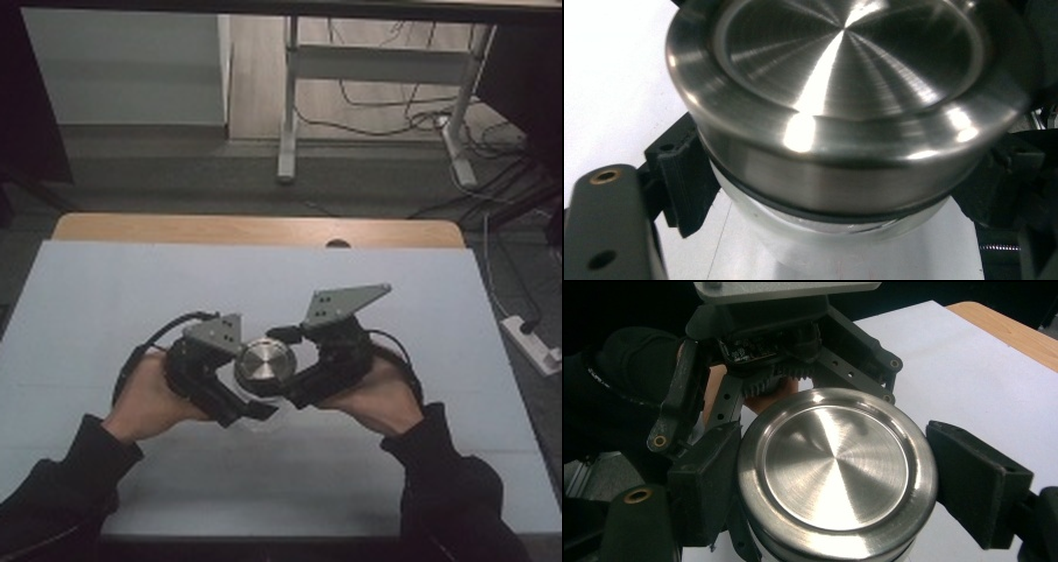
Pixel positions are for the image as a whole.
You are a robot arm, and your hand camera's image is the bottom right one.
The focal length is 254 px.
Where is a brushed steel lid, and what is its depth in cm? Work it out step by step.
Pixel: (838, 457)
Opposite edges: (738, 475), (936, 475)
Size in pixels = 936 - 738 = 198 px
Actual size ≈ 6.4 cm
Distance = focal length * actual size / size in pixels = 254 * 6.4 / 198 = 8.2 cm
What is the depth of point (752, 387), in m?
0.153
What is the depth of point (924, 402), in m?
0.336
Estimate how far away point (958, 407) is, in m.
0.322
